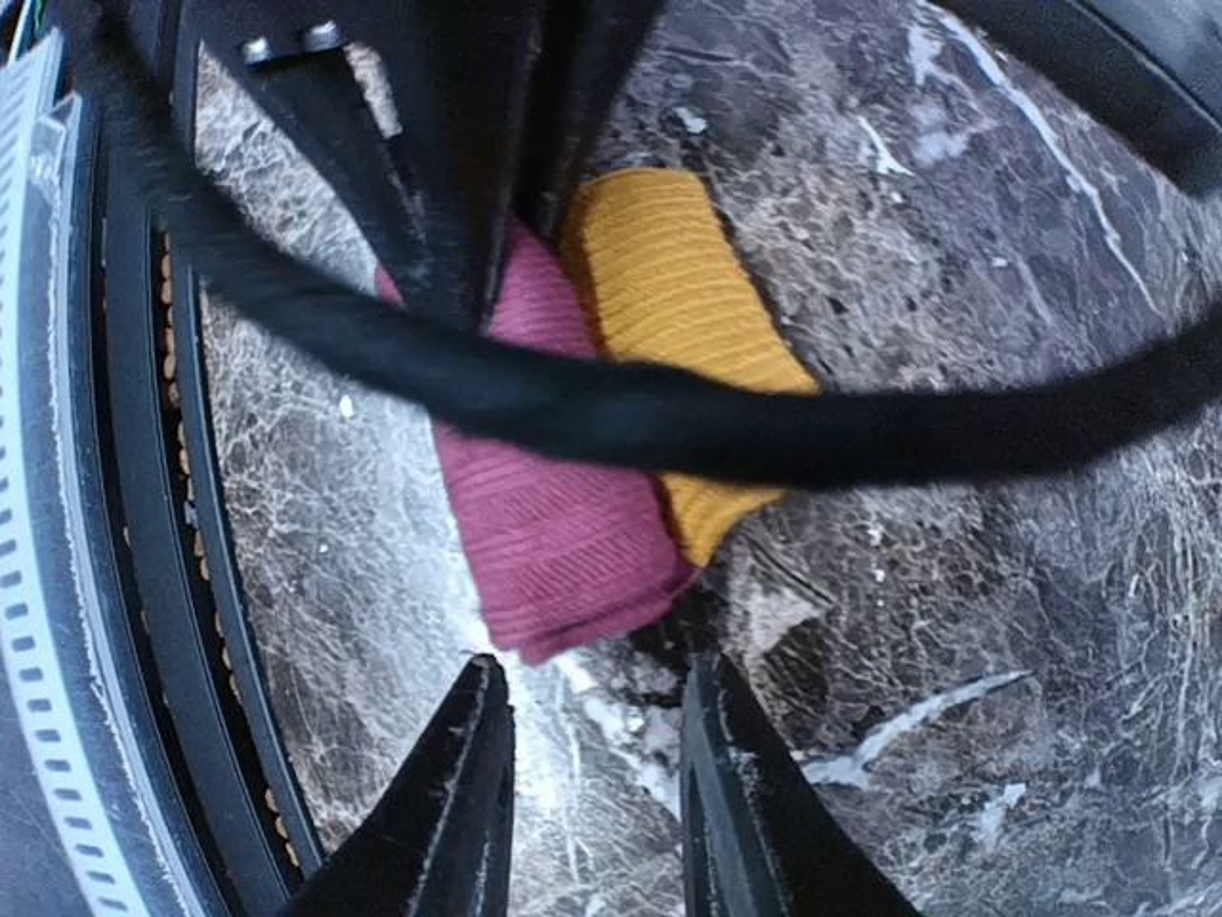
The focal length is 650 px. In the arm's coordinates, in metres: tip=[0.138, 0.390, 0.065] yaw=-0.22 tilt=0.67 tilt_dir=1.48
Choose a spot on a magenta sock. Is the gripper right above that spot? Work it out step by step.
Magenta sock: pixel (575, 562)
Where the gripper would land: (614, 654)
Error right in the image ≈ -0.005 m
Error up in the image ≈ 0.015 m
Image right, in the arm's axes = (cos(yaw), sin(yaw)) = (cos(-0.22), sin(-0.22)) = (0.976, -0.218)
Image up, in the arm's axes = (-sin(yaw), cos(yaw)) = (0.218, 0.976)
Move = error right * image right + error up * image up = -0.005 * (0.976, -0.218) + 0.015 * (0.218, 0.976) = (-0.002, 0.016) m
Goal = tip + move = (0.138, 0.390) + (-0.002, 0.016) = (0.136, 0.406) m
Length of the move = sqrt((-0.002)^2 + 0.016^2) = 0.016 m
Lined up (within 0.02 m)? 0.016 < 0.02, so yes
